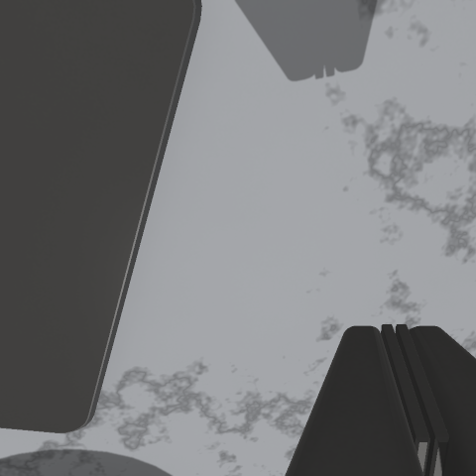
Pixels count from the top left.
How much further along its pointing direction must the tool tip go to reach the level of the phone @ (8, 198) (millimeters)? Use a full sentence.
In the gripper's forward direction, the gap from the tips to the phone @ (8, 198) measures 36 mm.
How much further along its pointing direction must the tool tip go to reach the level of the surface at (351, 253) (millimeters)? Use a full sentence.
In the gripper's forward direction, the gap from the tips to the surface at (351, 253) measures 65 mm.
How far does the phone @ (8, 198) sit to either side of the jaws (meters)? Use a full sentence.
The left-right offset of the phone @ (8, 198) with respect to the end effector is 0.094 m left.
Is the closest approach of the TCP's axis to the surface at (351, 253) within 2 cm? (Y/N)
Y
